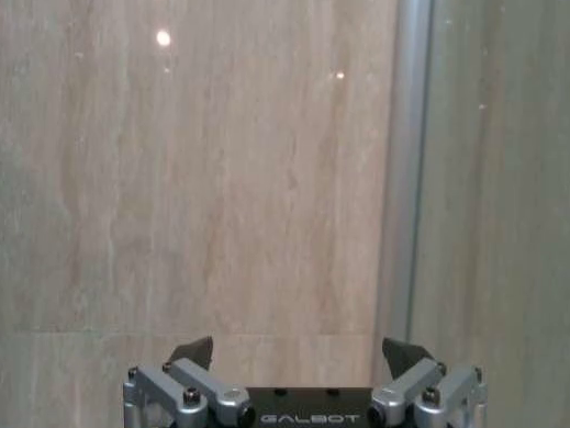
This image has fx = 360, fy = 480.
Distance from the point at (89,201) to the point at (193,80) in mm? Tell me briefly.
It's about 172 mm.

The point at (193,80) — depth in mm? Tell me briefly.
It's 462 mm away.

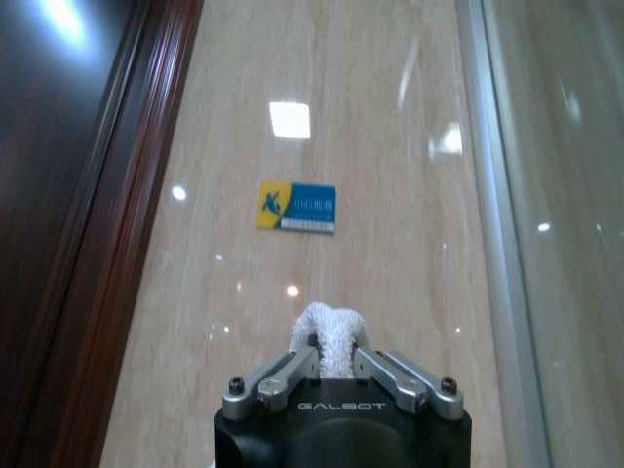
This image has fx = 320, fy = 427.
The point at (329,296) — depth in mm? Tell me briefly.
It's 393 mm away.

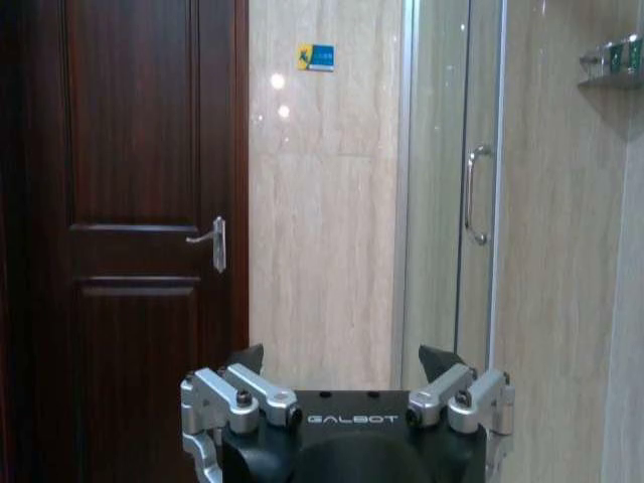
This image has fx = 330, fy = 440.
The point at (88,311) — depth in mm? Tell me briefly.
It's 1154 mm away.

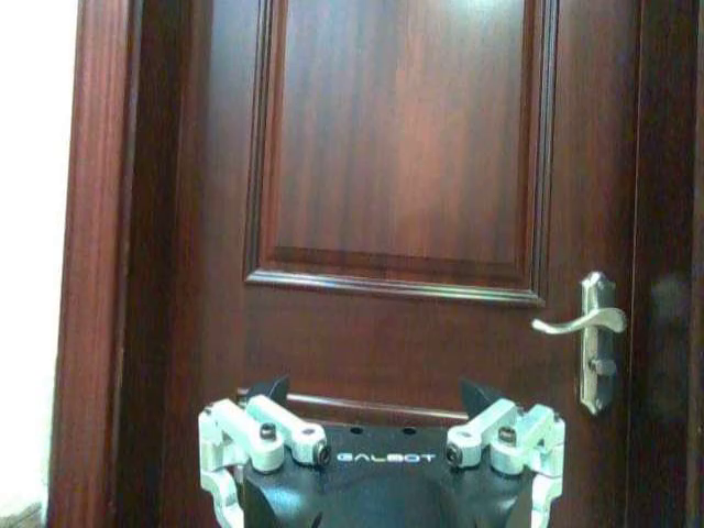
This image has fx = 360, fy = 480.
The point at (123,369) — depth in mm? Tell me briefly.
It's 469 mm away.

